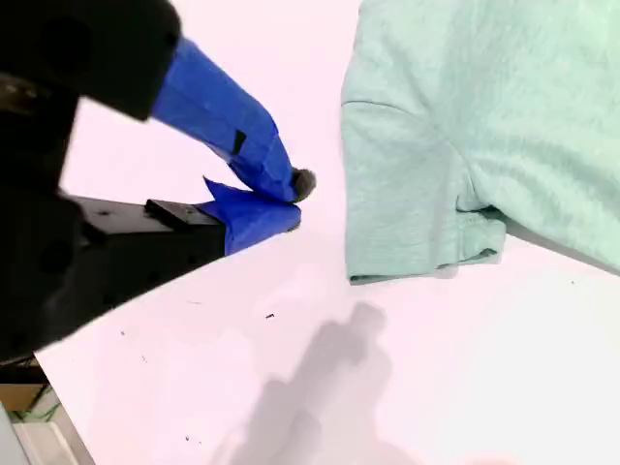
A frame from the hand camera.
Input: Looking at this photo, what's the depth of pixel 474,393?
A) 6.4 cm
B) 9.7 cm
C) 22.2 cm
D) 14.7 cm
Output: D
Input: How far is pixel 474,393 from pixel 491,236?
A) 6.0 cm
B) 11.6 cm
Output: A
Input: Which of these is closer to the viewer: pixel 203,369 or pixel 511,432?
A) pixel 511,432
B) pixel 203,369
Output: A
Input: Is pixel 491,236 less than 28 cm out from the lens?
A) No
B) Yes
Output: B
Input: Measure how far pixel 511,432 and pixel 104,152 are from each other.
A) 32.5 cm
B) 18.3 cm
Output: A
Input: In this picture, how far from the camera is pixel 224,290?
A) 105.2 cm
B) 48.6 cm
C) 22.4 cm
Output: C
